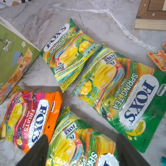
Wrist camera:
Measured in the wrist cam image, the green packet at pixel [80, 150]'s vertical distance from the end effector's aim line is 0.097 m down.
The pink-orange packet at pixel [30, 118] is positioned to the gripper's left.
The axial distance from the jaws to the small orange trinket at pixel [165, 56] is 0.135 m.
The TCP, moving up or down in the tool frame to center on the small orange trinket at pixel [165, 56], needs to go 0.034 m up.
